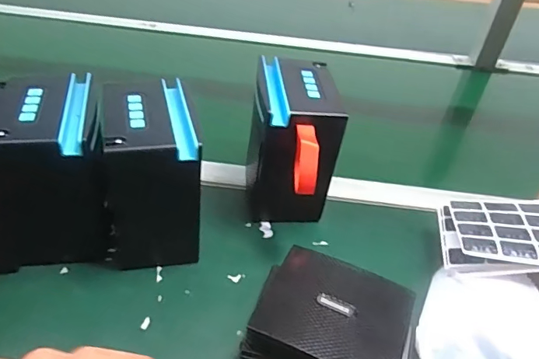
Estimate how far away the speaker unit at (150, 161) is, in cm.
44.1
